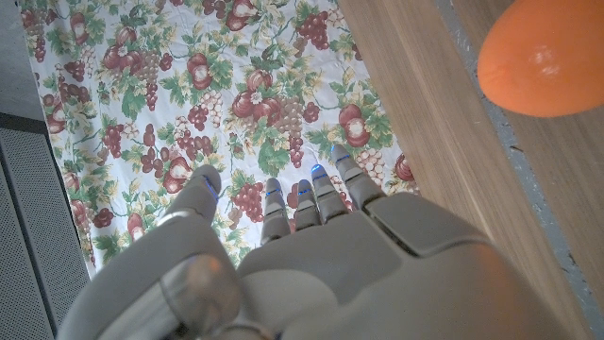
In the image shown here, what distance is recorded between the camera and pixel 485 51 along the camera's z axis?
0.140 metres

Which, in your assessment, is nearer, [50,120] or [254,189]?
[254,189]

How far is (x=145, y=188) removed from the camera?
554 millimetres

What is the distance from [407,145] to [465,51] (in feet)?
0.773

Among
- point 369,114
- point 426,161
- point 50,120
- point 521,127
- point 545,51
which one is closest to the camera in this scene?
point 545,51

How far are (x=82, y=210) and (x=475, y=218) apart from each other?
885 millimetres

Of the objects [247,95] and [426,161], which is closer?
[426,161]

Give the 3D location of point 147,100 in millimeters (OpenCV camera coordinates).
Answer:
(-407, -186, 575)

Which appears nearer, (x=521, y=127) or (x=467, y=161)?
(x=521, y=127)

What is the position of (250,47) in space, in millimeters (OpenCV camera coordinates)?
(-120, -303, 546)

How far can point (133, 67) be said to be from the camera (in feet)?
1.934

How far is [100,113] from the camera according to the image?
59.3 centimetres

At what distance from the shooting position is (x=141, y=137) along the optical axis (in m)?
0.569

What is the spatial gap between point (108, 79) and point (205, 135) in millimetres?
341

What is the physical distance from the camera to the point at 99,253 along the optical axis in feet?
1.759

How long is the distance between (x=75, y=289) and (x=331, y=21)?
61.98 inches

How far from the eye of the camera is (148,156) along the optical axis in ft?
1.840

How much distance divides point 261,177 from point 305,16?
387 millimetres

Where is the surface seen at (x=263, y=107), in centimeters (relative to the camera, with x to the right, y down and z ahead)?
(-8.3, -15.6, 53.0)

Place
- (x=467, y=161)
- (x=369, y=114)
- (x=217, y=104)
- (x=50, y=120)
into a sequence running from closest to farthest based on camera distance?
(x=467, y=161)
(x=369, y=114)
(x=217, y=104)
(x=50, y=120)

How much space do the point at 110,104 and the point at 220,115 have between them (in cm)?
33.0

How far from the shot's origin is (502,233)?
28.3 cm

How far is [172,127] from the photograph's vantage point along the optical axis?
1.830ft
